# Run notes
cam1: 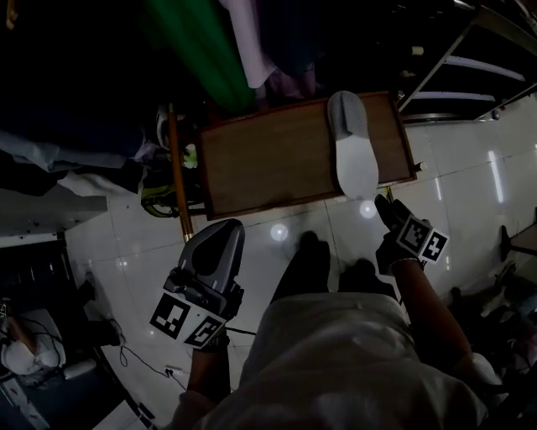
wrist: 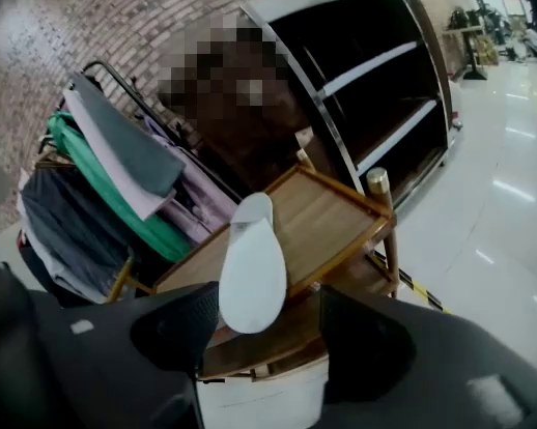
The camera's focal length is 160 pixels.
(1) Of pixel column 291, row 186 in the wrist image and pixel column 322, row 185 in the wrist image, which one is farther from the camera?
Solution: pixel column 291, row 186 in the wrist image
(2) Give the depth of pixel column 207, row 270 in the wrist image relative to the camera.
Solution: 35.6 centimetres
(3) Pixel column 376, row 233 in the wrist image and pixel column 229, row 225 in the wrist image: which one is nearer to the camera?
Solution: pixel column 376, row 233 in the wrist image
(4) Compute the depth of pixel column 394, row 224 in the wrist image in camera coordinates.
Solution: 16.0 centimetres
